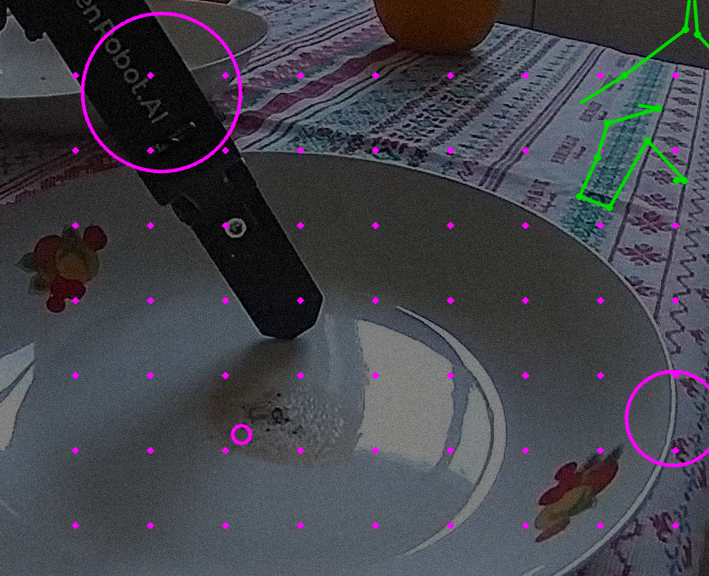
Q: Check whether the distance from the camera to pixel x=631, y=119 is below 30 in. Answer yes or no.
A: Yes
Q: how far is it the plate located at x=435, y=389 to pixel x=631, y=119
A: 12.1 in
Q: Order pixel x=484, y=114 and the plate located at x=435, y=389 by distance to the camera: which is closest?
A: The plate located at x=435, y=389
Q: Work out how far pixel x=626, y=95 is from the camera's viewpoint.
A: 18.5 in
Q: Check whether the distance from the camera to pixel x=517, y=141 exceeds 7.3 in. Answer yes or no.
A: Yes
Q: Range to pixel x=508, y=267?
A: 8.0 in
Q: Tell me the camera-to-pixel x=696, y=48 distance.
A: 40.9 in
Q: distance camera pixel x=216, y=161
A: 6.3 in
